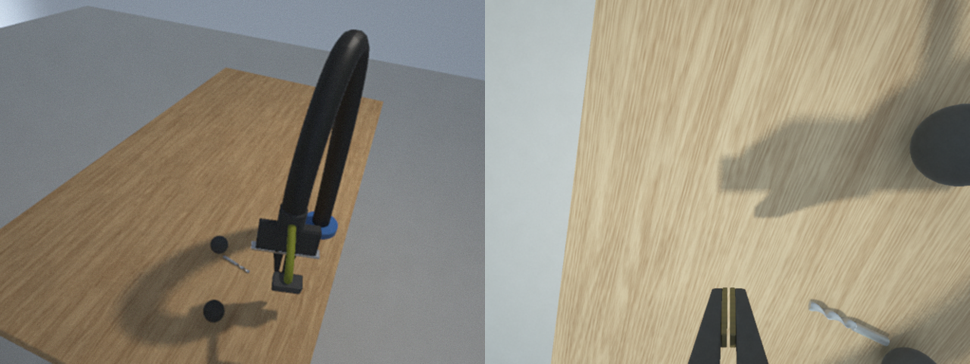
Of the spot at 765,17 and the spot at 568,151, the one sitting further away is the spot at 568,151.
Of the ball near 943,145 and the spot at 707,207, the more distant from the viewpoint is the spot at 707,207.
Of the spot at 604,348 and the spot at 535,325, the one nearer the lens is the spot at 604,348.
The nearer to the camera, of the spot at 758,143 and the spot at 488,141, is the spot at 758,143.
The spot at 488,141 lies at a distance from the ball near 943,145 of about 51.0 inches.
